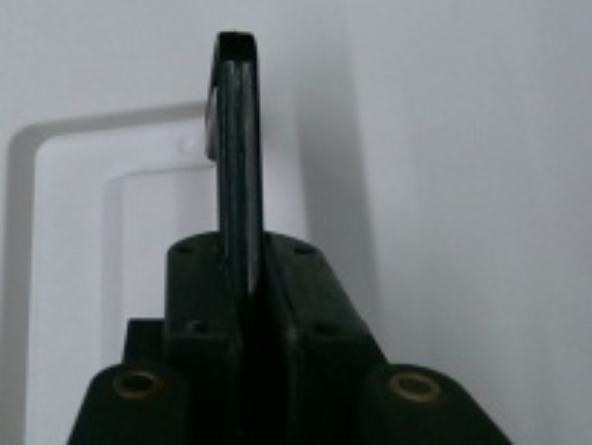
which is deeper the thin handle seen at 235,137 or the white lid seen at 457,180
The white lid
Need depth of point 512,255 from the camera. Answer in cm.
12.5 centimeters
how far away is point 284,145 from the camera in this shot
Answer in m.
0.145 meters
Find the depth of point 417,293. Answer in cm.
12.7 centimeters
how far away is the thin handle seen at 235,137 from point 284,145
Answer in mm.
51 millimeters
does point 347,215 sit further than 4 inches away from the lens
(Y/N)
Y
